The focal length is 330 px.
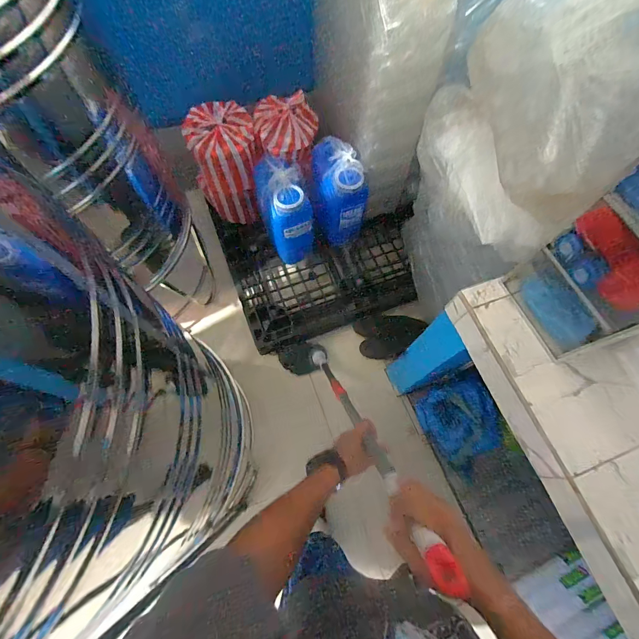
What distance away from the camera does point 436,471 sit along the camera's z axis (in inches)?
59.60

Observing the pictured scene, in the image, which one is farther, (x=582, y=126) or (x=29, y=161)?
(x=29, y=161)

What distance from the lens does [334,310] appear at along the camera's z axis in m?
1.763

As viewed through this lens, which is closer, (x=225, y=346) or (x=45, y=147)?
(x=45, y=147)

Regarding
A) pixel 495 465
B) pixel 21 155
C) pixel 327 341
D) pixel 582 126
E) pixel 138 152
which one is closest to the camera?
pixel 582 126

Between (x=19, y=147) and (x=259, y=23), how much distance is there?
1.085m

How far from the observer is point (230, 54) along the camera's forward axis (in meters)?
1.428

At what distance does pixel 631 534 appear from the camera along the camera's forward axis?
66.6 cm

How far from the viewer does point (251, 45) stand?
1400mm

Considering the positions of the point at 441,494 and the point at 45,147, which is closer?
the point at 45,147

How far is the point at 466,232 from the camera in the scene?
94.2 cm

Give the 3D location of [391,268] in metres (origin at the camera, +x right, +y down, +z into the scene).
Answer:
(0.376, -0.265, 1.716)

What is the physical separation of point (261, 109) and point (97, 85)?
80.4 cm

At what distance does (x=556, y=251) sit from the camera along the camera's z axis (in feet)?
2.258

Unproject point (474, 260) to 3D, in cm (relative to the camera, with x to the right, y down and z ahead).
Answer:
(48.2, -18.5, 103.3)

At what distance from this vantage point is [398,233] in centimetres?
164.3

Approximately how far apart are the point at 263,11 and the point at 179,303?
49.06 inches

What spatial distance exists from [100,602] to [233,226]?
4.933 ft

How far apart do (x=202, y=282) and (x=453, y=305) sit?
3.928ft

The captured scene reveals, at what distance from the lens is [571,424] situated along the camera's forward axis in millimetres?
732

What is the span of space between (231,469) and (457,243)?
994 mm

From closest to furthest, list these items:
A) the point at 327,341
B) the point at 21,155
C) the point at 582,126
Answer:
1. the point at 582,126
2. the point at 21,155
3. the point at 327,341

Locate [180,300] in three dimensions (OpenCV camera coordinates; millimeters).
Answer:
(-645, -88, 1540)
